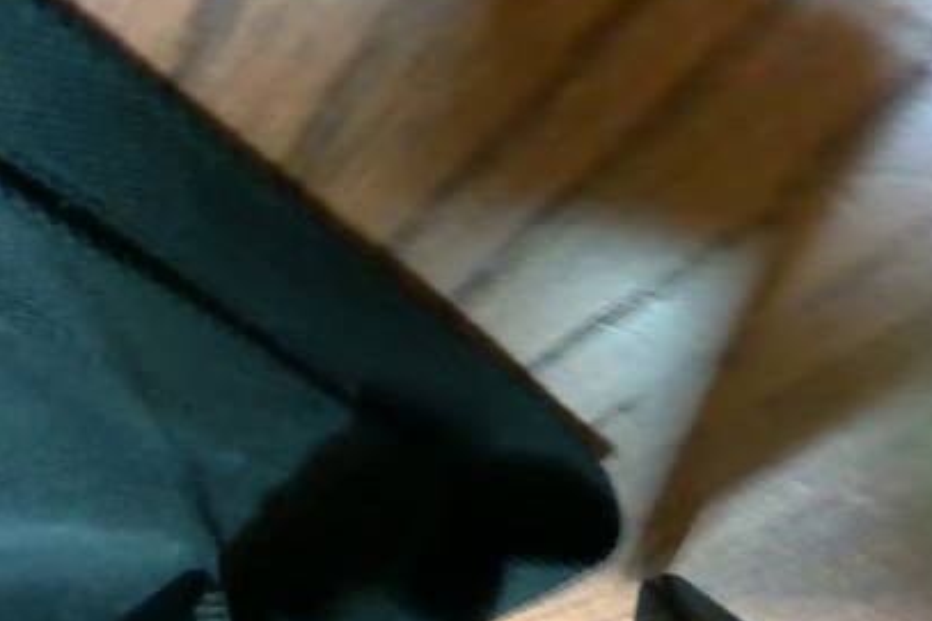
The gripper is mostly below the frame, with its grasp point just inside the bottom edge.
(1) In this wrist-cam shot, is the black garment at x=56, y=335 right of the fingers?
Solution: No
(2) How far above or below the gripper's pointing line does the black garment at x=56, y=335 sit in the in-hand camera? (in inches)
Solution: Up: 1.6 in
